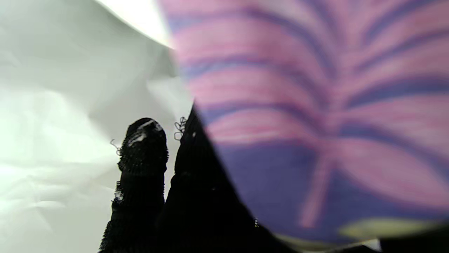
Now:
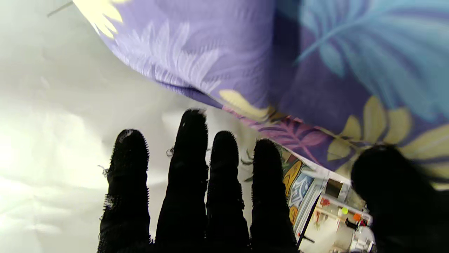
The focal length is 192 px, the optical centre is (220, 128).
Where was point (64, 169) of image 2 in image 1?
[53, 147]
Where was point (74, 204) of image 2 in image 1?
[71, 179]
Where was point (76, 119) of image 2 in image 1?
[55, 96]
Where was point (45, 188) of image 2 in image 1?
[38, 167]
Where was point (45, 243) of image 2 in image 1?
[50, 217]
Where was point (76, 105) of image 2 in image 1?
[53, 81]
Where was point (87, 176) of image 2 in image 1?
[79, 152]
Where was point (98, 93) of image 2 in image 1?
[74, 65]
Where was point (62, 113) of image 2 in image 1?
[39, 90]
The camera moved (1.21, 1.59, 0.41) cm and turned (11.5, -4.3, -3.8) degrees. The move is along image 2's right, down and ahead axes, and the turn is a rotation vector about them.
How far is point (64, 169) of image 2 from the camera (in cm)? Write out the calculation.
Same point in image 1: (53, 147)
Lens distortion: small
With the camera's turn undone = (53, 147) rotated by (-11.5, 4.3, 3.8) degrees = (70, 174)
Parallax in x = 70 - 64 = 6 px, too small to triangulate
Estimated depth ≈ 50.0 cm
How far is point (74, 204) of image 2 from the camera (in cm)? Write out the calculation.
Same point in image 1: (71, 179)
Lens distortion: small
With the camera's turn undone = (71, 179) rotated by (-11.5, 4.3, 3.8) degrees = (79, 209)
Parallax in x = 79 - 74 = 5 px, too small to triangulate
Estimated depth ≈ 55.7 cm
